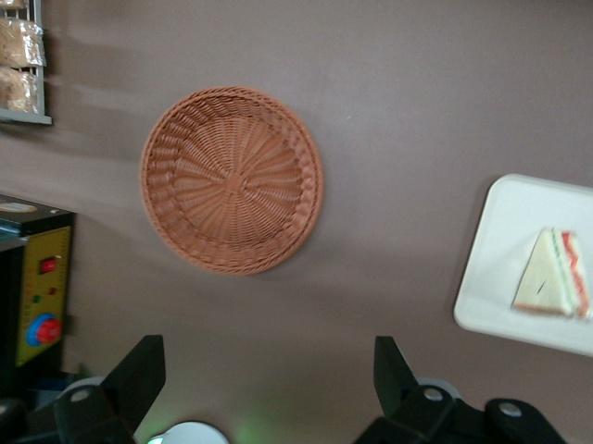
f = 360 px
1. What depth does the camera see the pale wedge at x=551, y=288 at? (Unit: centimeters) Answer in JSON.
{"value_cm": 58.0}
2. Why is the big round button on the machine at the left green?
The big round button is actually red, with a blue ring around it.
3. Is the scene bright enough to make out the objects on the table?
Yes, the lighting is a little dim but the objects are clearly visible.
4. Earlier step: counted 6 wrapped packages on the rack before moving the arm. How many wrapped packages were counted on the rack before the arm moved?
6 packages
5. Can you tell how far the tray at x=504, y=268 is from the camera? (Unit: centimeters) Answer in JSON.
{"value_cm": 59.5}
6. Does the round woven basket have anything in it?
No, it's empty.
